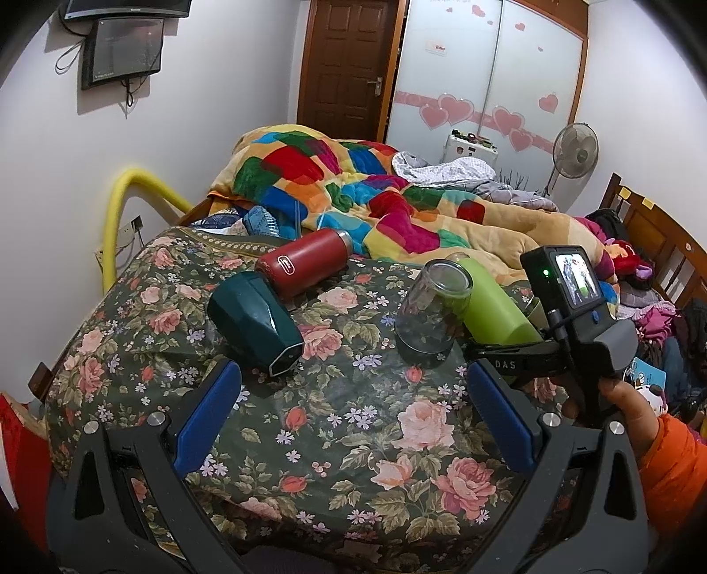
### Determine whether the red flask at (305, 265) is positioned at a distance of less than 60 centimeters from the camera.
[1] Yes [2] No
[1] Yes

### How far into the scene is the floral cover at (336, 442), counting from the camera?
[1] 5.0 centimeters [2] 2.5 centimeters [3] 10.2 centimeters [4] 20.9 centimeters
[4] 20.9 centimeters

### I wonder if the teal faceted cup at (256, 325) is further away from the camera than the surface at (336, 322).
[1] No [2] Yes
[1] No

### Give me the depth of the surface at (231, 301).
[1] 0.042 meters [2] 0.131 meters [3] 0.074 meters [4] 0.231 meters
[4] 0.231 meters

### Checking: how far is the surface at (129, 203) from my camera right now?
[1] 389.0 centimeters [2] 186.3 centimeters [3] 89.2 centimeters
[3] 89.2 centimeters

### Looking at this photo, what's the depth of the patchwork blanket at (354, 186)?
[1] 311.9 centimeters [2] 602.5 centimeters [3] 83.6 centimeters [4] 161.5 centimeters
[3] 83.6 centimeters

